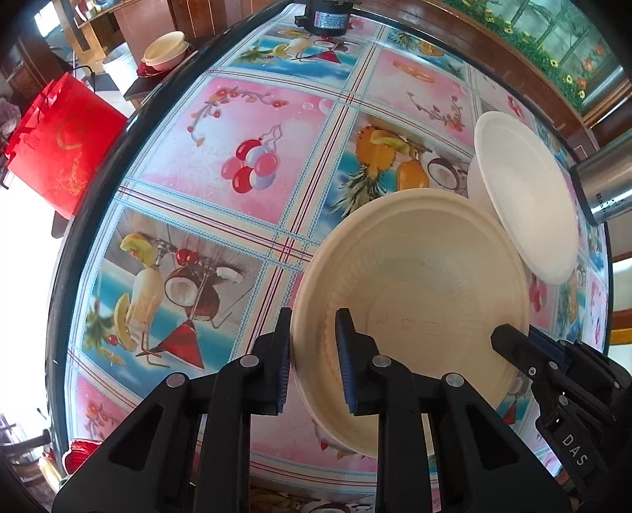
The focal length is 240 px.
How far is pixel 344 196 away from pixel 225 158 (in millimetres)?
90

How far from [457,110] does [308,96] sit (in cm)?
16.9

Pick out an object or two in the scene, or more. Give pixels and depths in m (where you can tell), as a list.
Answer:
- red bag [59,146]
- steel pot [604,181]
- larger white bowl [525,197]
- fruit-patterned tablecloth [252,130]: 0.166 m
- cream ribbed bowl [414,284]: 0.143 m

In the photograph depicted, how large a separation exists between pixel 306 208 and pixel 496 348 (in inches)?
6.11

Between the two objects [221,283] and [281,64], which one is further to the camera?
[281,64]

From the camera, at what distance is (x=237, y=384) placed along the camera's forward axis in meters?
0.07

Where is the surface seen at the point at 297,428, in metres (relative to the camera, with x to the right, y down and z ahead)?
(-0.010, 0.108, 0.127)

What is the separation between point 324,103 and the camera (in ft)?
0.58

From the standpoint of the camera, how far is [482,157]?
121 millimetres

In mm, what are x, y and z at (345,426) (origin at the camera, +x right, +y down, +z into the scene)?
(15, 78, 93)

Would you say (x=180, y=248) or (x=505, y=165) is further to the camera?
(x=505, y=165)

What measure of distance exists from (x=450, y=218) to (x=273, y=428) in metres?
0.17

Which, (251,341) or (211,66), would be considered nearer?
(251,341)

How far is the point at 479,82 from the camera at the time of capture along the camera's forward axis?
0.23 m

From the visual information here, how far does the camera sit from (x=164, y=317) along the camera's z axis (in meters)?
0.13

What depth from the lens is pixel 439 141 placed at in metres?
0.18

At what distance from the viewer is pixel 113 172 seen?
0.15m

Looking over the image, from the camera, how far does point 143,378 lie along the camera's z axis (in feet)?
0.40
